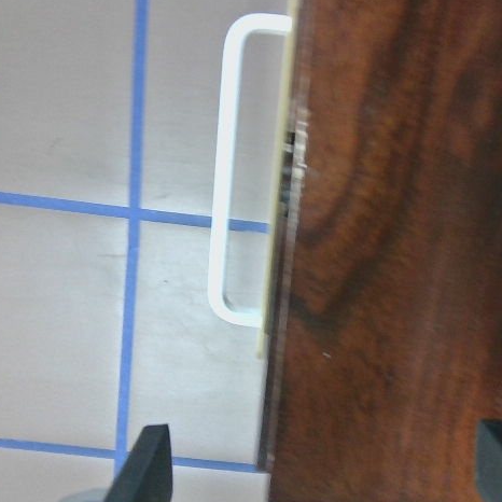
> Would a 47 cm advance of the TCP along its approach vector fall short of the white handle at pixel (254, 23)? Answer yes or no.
No
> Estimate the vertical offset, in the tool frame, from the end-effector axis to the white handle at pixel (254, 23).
Up 21.5 cm
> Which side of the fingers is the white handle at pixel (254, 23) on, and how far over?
Left 3.6 cm
